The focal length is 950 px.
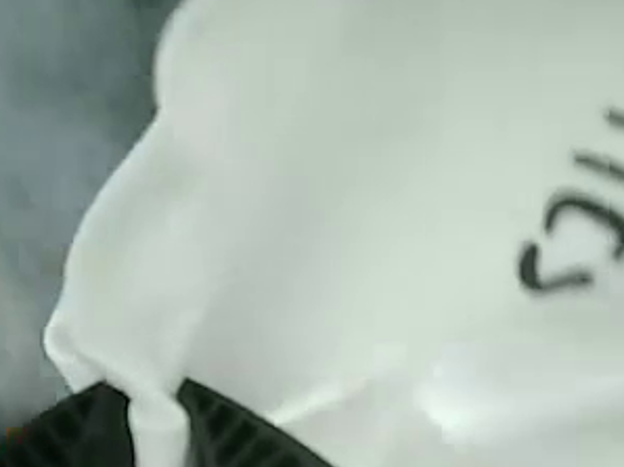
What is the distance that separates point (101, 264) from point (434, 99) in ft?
0.173

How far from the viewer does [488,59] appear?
13.4 cm

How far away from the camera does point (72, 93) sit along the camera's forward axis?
0.134 meters

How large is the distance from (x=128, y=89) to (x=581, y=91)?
6.2cm

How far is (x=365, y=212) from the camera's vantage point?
0.460 ft

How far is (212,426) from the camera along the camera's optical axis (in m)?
0.123

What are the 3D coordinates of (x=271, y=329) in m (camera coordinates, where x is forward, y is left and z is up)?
(0.143, 0.006, -0.014)

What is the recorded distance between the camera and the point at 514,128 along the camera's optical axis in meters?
0.138

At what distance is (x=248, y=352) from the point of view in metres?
0.142

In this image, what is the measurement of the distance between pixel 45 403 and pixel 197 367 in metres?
0.036

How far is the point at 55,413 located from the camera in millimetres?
117

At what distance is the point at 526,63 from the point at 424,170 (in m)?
0.020

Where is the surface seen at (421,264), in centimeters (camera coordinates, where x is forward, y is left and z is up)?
(14.4, -1.6, -0.5)

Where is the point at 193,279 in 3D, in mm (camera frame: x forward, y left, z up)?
(138, 17, -7)

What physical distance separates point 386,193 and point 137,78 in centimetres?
3.9

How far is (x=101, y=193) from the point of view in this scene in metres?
0.136

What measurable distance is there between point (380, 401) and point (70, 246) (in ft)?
0.174

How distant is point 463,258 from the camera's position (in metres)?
0.144
